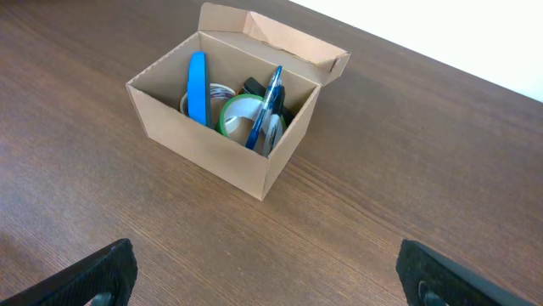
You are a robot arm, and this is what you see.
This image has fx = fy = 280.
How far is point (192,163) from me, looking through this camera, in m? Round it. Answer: That's 0.38 m.
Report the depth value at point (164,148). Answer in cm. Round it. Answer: 39 cm.
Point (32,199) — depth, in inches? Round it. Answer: Maybe 13 in.
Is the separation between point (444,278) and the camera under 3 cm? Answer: no
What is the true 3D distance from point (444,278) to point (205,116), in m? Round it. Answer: About 0.29 m, straight-line.
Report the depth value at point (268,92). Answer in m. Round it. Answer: 0.36 m from the camera.
